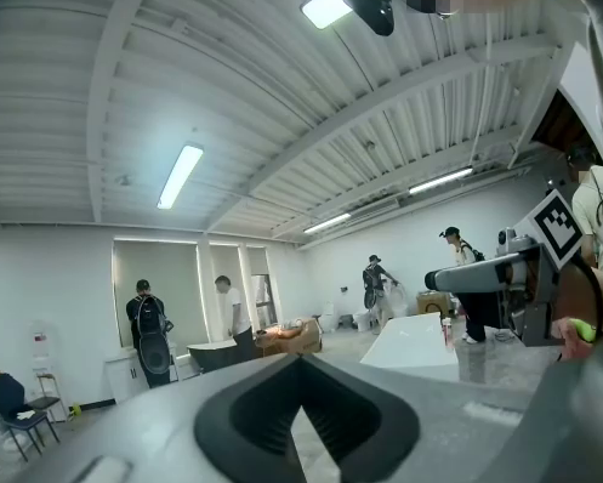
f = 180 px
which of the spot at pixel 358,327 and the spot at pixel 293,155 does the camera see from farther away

Farther: the spot at pixel 358,327

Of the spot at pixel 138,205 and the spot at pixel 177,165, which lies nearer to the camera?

The nearer one is the spot at pixel 177,165.

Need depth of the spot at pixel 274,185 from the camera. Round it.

Somewhere near 2.7 m.

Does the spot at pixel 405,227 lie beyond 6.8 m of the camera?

No.

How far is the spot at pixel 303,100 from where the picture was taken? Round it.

Roughly 1.5 m from the viewpoint.

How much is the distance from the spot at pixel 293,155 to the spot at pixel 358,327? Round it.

approx 3.8 m

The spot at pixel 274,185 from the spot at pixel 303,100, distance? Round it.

It's about 1.4 m.

